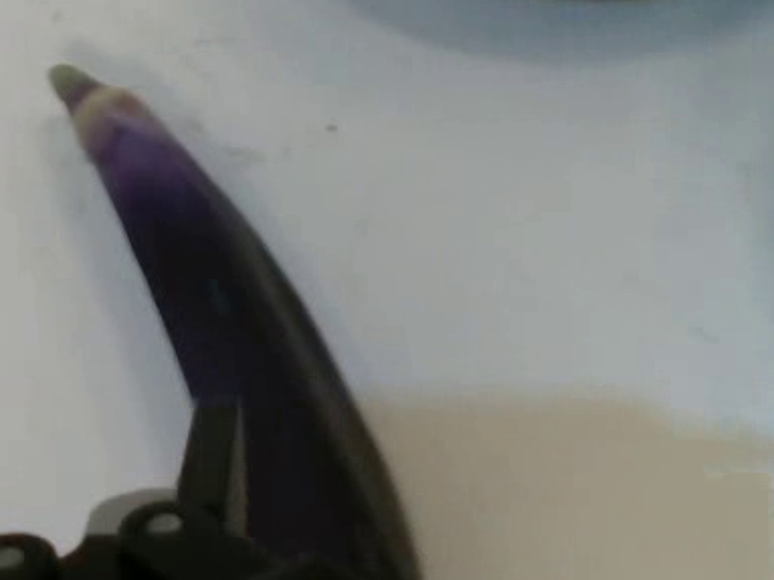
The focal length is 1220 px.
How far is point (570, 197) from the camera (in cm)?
34.6
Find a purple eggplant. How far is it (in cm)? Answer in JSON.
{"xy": [245, 336], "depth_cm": 33.6}
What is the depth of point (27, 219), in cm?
40.1
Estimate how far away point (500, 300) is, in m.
0.348
